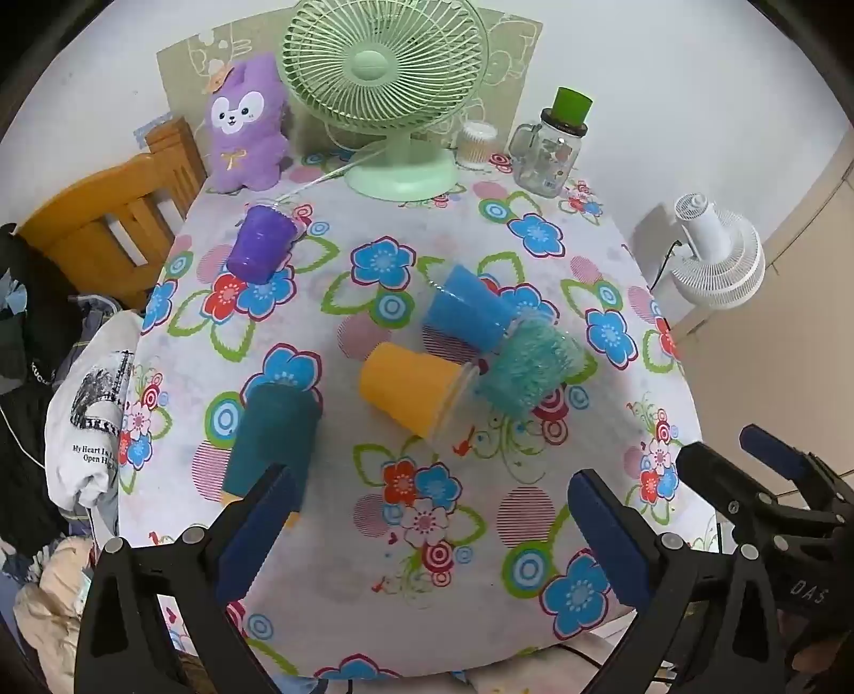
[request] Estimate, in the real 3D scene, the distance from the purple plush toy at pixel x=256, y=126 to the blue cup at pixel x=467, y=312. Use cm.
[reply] 40.2
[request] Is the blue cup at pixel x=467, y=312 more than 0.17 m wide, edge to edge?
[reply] No
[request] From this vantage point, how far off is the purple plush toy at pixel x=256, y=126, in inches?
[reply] 12.3
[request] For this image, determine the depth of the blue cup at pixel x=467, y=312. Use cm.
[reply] 28.4
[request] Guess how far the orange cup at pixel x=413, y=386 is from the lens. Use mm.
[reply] 241
